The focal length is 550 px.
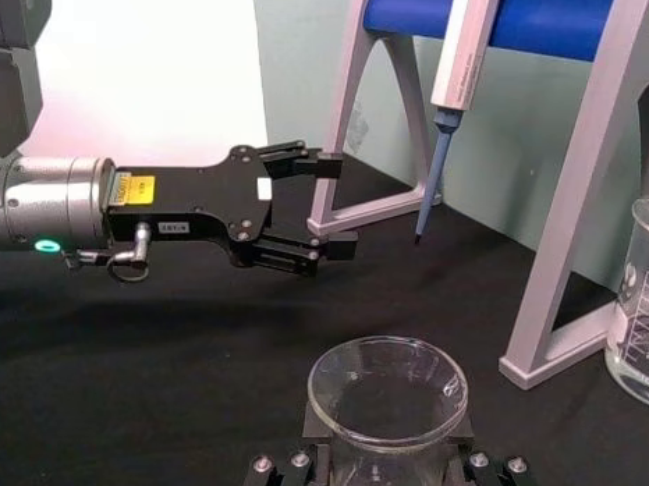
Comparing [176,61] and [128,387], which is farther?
[176,61]

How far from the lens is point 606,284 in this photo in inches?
18.21

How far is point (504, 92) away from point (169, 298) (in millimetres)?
365

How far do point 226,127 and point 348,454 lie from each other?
3.235 feet

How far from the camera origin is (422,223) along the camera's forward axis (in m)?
0.420

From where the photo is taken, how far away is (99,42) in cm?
92.7

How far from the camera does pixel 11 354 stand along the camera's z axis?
41.8 centimetres

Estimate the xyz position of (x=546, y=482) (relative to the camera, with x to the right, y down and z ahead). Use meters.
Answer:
(0.121, 0.130, 0.289)

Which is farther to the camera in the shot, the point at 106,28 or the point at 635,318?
the point at 106,28

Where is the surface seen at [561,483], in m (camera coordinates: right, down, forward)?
(0.129, 0.131, 0.288)

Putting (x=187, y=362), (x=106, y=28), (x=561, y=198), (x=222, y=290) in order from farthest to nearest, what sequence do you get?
(x=106, y=28)
(x=222, y=290)
(x=187, y=362)
(x=561, y=198)

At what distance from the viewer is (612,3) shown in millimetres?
296

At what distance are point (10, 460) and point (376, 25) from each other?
0.426 meters

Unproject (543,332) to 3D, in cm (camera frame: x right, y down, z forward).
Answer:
(14.1, 5.7, 34.2)

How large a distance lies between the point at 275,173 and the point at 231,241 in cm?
7.7

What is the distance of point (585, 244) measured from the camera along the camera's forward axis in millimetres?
472

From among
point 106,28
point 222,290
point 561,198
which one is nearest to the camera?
point 561,198

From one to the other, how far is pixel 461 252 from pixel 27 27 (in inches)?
15.88

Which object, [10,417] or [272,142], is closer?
[10,417]

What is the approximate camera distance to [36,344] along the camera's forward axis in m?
0.429

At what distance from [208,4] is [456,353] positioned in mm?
811

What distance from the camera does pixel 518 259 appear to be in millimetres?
515

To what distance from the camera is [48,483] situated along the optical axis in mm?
310
